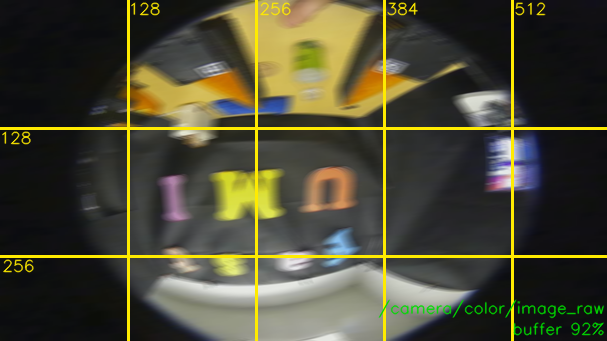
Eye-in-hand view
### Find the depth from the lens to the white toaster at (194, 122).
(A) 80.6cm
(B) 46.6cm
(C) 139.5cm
B

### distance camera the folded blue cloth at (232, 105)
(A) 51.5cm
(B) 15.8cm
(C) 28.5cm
A

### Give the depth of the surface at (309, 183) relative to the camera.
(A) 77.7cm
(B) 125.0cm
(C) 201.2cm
A

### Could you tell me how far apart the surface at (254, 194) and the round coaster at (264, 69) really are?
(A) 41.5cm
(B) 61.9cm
B

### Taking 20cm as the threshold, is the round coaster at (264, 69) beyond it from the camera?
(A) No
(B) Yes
B

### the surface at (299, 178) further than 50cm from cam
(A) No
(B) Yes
B

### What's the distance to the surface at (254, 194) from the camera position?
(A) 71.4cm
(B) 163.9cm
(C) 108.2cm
A

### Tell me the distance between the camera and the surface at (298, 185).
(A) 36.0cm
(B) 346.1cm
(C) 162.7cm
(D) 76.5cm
D

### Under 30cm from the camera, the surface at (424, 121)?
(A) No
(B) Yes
A

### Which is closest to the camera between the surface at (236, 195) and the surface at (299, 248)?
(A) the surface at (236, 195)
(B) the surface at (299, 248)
A

